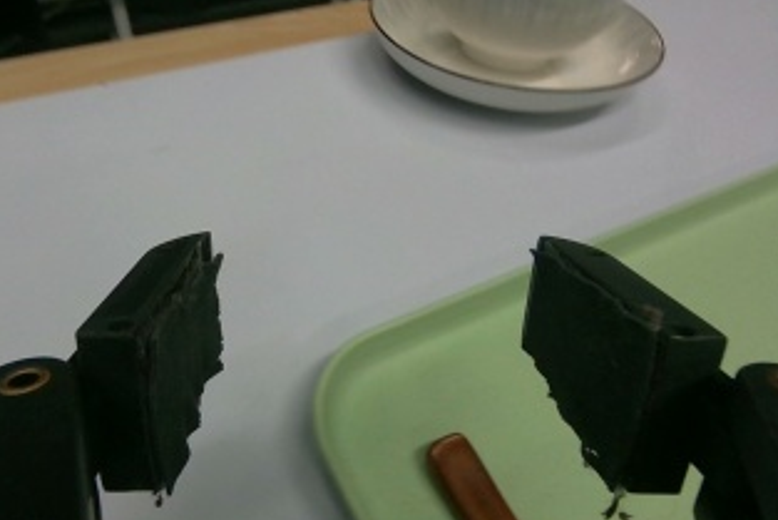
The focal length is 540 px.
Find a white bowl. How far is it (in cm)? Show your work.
Position in the image: (525, 6)
Edge pixels: (441, 14), (617, 14)
Apparent size = 617 - 441 = 176 px
Physical size ≈ 9.7 cm
Depth = focal length * physical size / apparent size = 540 * 9.7 / 176 = 29.8 cm
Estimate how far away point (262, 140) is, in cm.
29.2
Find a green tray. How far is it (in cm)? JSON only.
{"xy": [746, 252], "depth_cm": 24.3}
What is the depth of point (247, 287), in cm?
22.2
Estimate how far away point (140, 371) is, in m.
0.070
